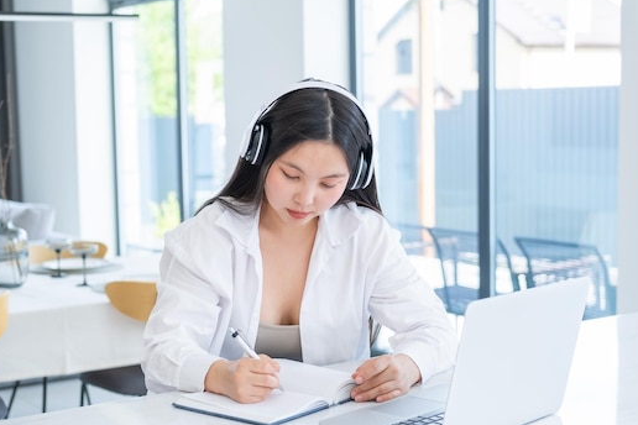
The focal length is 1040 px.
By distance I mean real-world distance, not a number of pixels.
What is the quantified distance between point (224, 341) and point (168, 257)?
210 millimetres

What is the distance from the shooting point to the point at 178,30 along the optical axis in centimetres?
670

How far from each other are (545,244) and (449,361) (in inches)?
98.4

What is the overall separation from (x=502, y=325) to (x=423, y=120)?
141 inches

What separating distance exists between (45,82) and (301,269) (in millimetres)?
5999

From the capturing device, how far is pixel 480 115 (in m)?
4.64

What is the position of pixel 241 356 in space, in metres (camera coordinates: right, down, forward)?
(-0.16, 0.30, 2.14)

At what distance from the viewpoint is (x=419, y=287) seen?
221cm

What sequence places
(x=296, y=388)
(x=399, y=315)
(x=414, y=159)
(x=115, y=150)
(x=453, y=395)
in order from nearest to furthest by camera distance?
(x=453, y=395) < (x=296, y=388) < (x=399, y=315) < (x=414, y=159) < (x=115, y=150)

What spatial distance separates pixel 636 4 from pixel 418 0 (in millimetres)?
1549

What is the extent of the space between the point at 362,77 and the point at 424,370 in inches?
144

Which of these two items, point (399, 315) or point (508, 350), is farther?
point (399, 315)

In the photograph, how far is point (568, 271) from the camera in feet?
14.2

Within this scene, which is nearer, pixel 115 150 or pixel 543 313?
pixel 543 313

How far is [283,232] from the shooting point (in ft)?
7.17

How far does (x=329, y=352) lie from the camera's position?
2.16 m

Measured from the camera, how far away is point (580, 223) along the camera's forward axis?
13.9 ft

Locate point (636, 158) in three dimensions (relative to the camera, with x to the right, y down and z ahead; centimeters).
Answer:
(111, -19, 364)

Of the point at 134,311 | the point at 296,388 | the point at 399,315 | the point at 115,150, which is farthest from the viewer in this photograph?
the point at 115,150

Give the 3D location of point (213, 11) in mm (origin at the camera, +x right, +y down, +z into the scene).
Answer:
(-646, -1227, 6363)

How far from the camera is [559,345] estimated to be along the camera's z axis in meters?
1.65

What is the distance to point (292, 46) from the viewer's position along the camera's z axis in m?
5.29

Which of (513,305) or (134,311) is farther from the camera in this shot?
(134,311)
